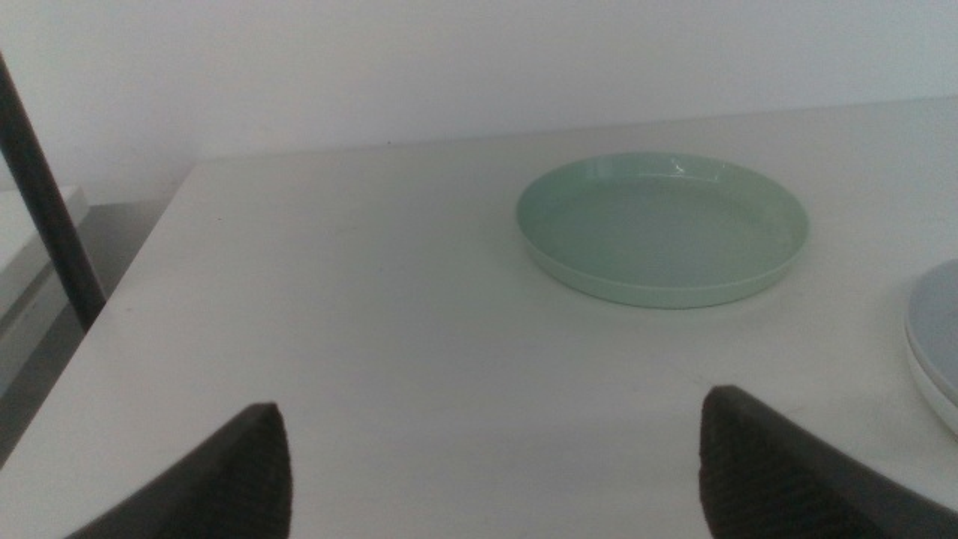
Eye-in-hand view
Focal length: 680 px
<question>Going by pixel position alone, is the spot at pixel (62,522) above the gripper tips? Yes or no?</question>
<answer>No.</answer>
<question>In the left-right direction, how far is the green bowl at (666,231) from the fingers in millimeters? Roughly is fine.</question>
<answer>The left/right gap between the gripper fingers and the green bowl measures 126 millimeters right.</answer>
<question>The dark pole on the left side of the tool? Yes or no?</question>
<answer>Yes.</answer>
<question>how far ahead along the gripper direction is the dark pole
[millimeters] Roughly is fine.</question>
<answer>For the fingertips to be even with the dark pole, the arm must advance 281 millimeters.</answer>
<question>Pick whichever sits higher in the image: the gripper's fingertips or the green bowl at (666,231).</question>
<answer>The green bowl at (666,231) is higher in the image.</answer>
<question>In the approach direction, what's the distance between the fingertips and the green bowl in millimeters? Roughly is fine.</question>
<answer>Projected onto the approach axis, the distance from the fingertips to the green bowl comes to 341 millimeters.</answer>
